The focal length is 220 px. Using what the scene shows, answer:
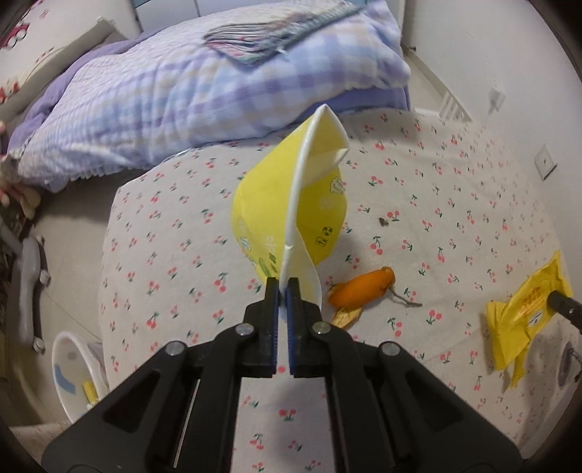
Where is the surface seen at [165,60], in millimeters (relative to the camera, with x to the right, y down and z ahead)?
(-213, -306, 277)

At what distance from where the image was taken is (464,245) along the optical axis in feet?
0.638

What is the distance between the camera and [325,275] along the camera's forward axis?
197 millimetres

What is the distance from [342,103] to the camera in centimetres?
26.8

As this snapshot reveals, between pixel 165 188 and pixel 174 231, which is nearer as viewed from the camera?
pixel 174 231

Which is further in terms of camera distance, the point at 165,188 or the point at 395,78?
the point at 165,188

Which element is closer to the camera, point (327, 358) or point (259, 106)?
point (327, 358)

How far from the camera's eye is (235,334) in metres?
0.073

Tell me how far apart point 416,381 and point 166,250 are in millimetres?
245

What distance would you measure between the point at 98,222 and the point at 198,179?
2.470 ft

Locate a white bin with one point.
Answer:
(73, 368)

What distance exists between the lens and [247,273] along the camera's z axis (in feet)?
0.672

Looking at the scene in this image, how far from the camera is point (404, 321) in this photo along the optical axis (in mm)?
168

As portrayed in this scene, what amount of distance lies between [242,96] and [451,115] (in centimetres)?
99.7

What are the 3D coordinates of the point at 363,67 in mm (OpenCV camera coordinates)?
(91, -184, 194)

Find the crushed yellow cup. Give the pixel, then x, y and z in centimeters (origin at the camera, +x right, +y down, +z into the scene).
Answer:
[291, 218], at (0.4, -0.5, 9.8)

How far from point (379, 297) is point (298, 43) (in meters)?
0.287

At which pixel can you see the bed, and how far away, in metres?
(455, 204), 0.220 metres

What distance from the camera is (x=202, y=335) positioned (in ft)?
0.589

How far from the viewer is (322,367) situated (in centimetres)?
6.3
